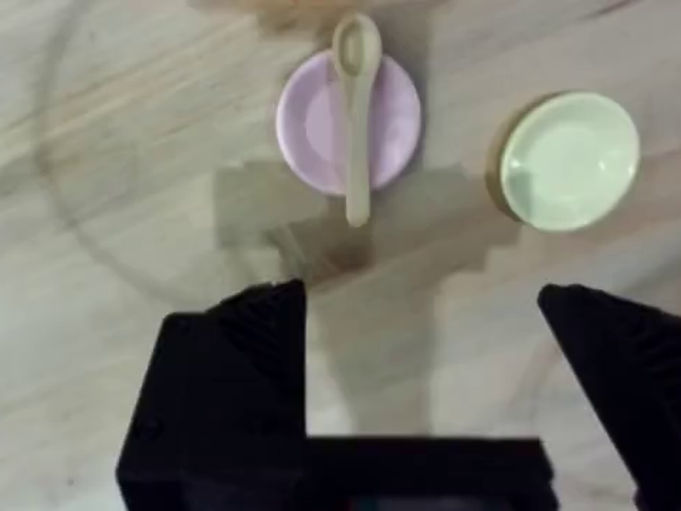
### Check whether the distance from the camera to pixel (88, 273) exceeds 500 mm.
A) Yes
B) No
B

### Tell me how far into the scene pixel (13, 102) sits, measured from the camera.
A) 1025 mm
B) 268 mm
C) 137 mm
D) 524 mm
B

### What distance is pixel (331, 288) from the camera at?
A) 819 mm
B) 518 mm
C) 327 mm
D) 207 mm
C

### How much is the distance from pixel (331, 288) to pixel (65, 426)?
A) 205 mm
B) 142 mm
A

